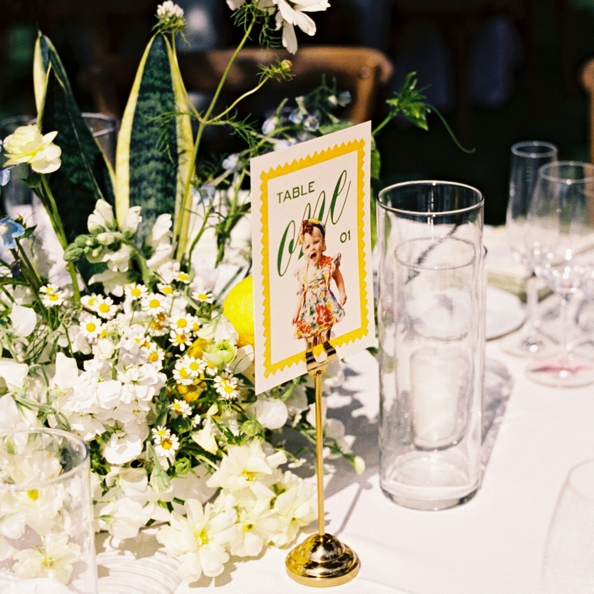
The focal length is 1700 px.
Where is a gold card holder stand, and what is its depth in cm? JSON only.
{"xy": [321, 545], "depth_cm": 120.9}
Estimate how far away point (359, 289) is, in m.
1.224
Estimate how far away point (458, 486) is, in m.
1.299
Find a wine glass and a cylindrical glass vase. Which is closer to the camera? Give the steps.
Wine glass: pixel (566, 253), depth ~ 154.6 cm
Cylindrical glass vase: pixel (430, 342), depth ~ 129.6 cm
Depths: 129.6 < 154.6
Closer: cylindrical glass vase
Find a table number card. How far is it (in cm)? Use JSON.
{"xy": [311, 251], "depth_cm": 117.4}
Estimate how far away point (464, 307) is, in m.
1.275
